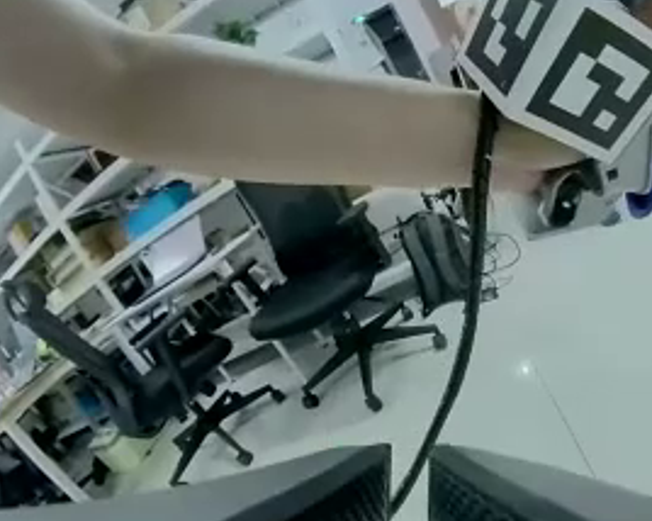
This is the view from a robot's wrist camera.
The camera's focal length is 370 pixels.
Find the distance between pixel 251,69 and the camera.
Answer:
The depth is 19.5 cm.
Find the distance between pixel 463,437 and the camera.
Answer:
The depth is 88.2 cm.
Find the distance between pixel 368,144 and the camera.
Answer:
The depth is 20.2 cm.
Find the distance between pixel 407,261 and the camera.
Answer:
The depth is 186.9 cm.
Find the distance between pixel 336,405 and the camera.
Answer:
The depth is 138.2 cm.
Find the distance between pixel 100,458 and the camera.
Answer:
The depth is 201.8 cm.
